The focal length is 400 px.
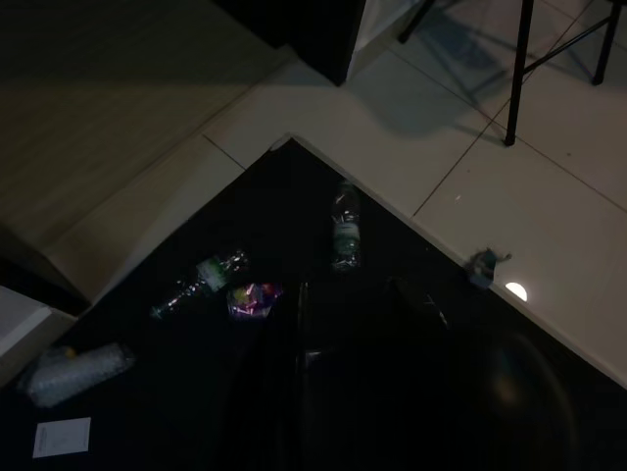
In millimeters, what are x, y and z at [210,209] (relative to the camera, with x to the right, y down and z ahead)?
(-218, -57, 843)

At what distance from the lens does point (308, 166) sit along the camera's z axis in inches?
35.86

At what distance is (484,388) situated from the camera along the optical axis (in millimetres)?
80

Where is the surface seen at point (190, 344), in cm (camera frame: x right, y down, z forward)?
(-22.2, 19.5, 72.4)

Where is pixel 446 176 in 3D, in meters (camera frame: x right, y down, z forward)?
(0.312, -0.143, 0.944)

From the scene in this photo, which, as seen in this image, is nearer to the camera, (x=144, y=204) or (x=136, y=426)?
(x=136, y=426)

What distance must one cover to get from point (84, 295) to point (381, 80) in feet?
2.783

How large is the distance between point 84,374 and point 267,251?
37.6 cm

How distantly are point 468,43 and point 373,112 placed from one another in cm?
40.5

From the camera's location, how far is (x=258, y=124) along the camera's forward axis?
949 mm

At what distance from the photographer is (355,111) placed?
99.4cm

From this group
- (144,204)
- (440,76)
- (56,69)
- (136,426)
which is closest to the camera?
(136,426)

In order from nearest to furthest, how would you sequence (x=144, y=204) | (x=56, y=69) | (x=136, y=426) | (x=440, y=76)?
(x=136, y=426)
(x=144, y=204)
(x=56, y=69)
(x=440, y=76)

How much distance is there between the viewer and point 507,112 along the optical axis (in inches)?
41.12

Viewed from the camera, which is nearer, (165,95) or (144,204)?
(144,204)

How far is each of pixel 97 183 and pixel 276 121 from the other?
0.419 metres

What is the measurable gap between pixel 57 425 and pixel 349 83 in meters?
0.945

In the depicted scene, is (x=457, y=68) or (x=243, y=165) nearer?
(x=243, y=165)

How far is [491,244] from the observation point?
2.883 feet

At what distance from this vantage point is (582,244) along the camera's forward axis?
90.4 cm

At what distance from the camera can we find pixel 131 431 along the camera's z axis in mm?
664

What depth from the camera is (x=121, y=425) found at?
66.6 centimetres

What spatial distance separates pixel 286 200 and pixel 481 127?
1.794 feet
